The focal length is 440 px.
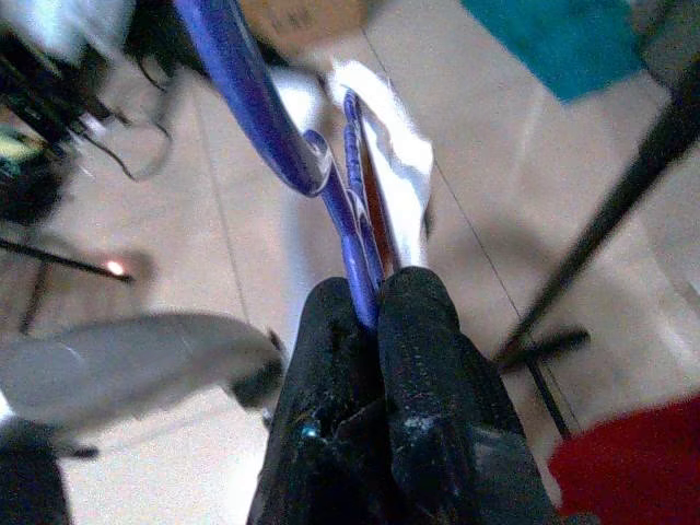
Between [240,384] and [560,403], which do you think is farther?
[560,403]

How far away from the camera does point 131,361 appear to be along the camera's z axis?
0.380 meters

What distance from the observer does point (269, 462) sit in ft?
0.197

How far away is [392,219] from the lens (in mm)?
130

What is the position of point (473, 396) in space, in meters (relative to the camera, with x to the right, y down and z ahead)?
(0.017, 0.019, 0.061)

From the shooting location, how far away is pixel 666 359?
88.5 cm

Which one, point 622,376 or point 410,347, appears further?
point 622,376

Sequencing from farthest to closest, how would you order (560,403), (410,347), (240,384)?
(560,403) → (240,384) → (410,347)

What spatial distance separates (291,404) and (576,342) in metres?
0.926

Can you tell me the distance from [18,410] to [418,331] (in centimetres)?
36.4

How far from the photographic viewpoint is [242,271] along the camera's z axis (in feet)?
3.354

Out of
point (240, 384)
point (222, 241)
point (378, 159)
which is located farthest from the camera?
point (222, 241)

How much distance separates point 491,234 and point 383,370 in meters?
0.949

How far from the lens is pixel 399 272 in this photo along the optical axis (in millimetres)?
84

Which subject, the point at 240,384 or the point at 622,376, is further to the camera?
the point at 622,376

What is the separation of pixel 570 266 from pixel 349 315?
0.424 meters

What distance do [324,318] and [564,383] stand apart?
925mm

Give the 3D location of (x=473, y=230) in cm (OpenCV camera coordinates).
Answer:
(26.6, -5.5, 96.9)

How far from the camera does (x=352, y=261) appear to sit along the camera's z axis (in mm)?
84

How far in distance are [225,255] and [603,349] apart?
0.846 metres

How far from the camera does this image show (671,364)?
2.891 ft

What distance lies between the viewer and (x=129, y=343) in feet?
1.273

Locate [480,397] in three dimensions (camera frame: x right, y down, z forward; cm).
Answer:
(1.8, 2.0, 6.1)
